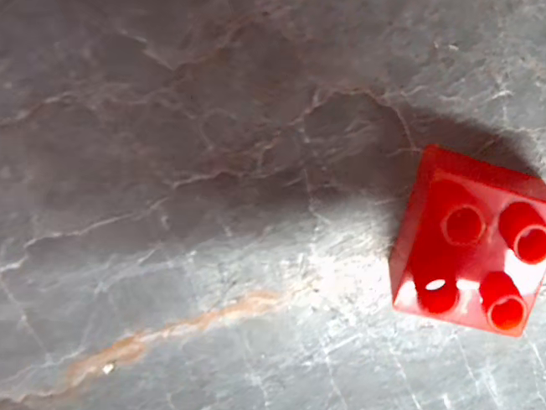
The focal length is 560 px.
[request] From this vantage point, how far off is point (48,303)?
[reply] 0.154m
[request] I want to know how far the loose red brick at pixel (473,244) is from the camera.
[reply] 0.114m
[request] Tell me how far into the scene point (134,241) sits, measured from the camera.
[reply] 0.146m
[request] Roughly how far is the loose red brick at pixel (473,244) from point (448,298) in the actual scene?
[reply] 0.012m
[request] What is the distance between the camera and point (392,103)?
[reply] 0.127m
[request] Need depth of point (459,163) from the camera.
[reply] 0.119m
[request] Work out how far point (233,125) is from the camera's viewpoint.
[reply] 0.134m
